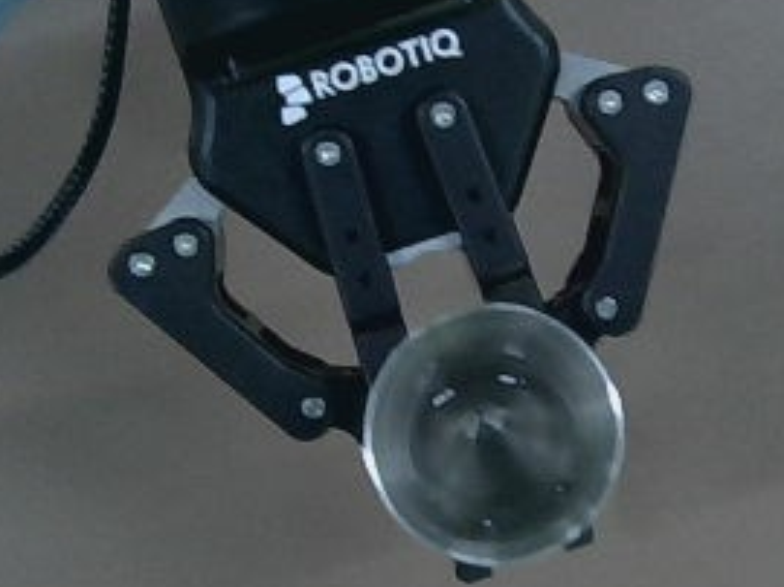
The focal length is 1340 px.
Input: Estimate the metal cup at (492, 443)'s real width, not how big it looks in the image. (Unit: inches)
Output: 1.9 inches
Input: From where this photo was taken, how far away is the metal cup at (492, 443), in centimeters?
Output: 26.7 centimeters
